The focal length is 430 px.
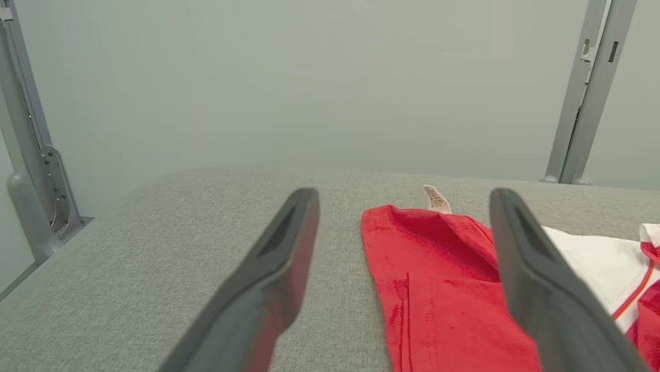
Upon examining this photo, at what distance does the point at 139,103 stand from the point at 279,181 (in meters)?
0.476

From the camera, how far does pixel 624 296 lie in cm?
29.4

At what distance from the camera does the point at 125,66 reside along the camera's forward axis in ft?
2.681

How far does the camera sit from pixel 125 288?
35.4 centimetres

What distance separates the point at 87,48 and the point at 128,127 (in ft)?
0.505

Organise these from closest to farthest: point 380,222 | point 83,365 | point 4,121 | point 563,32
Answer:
point 83,365 → point 380,222 → point 563,32 → point 4,121

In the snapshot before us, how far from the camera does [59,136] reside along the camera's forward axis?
2.965ft

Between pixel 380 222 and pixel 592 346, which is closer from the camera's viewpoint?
pixel 592 346

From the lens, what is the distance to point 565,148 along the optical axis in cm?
77.1

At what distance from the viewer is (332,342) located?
0.951ft

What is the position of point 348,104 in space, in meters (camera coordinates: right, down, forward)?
(0.036, -0.150, 0.791)

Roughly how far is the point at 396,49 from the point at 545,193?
38.1 centimetres

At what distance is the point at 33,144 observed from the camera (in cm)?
89.9

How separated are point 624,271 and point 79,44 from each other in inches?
35.20

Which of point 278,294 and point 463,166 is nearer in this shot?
point 278,294

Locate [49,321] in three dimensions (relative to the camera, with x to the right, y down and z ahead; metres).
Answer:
(-0.197, 0.096, 0.328)

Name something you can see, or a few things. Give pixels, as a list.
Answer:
- garment (591, 266)

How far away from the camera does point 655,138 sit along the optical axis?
72.9cm
